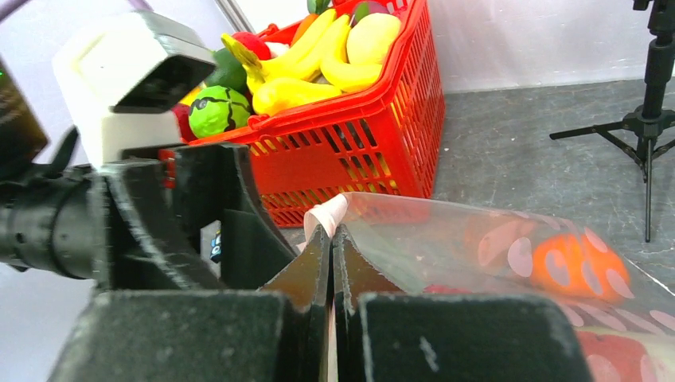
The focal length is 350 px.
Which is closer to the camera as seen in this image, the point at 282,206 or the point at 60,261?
the point at 60,261

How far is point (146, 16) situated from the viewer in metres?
0.14

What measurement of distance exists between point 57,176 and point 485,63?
62.2cm

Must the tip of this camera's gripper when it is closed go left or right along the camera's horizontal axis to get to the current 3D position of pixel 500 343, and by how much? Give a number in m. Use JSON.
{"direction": "right", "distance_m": 0.017}

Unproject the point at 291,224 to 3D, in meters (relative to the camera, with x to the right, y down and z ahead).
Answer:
(-0.075, 0.056, 0.587)

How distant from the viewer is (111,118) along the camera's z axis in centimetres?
15.0

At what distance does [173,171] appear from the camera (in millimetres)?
170

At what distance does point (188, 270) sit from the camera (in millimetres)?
137

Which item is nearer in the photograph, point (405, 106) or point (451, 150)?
point (405, 106)

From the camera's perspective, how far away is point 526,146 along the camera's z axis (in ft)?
1.61

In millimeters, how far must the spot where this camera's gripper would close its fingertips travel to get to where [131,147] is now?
102

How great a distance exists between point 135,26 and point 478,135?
0.51 metres

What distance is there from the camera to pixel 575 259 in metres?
0.33

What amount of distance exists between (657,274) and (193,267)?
15.98 inches

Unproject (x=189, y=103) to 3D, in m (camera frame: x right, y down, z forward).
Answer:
(-0.235, -0.143, 0.550)

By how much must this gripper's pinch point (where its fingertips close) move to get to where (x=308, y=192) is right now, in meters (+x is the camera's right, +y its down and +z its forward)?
(-0.037, -0.017, 0.333)

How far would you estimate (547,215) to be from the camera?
1.324 ft

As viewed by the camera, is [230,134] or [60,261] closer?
[60,261]

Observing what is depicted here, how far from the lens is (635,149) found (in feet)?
1.30

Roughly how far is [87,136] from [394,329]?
0.17 metres

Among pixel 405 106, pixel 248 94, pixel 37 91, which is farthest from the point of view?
pixel 37 91

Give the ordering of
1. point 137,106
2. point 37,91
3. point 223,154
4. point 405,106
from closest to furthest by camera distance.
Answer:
point 137,106 < point 223,154 < point 405,106 < point 37,91

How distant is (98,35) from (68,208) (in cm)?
8.4

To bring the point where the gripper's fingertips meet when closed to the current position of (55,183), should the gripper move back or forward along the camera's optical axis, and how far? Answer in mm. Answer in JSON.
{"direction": "forward", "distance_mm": 29}

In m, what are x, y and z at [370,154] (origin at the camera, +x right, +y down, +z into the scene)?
(0.038, -0.041, 0.380)

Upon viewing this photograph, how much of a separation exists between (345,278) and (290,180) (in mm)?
385

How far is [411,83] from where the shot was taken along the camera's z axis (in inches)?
16.12
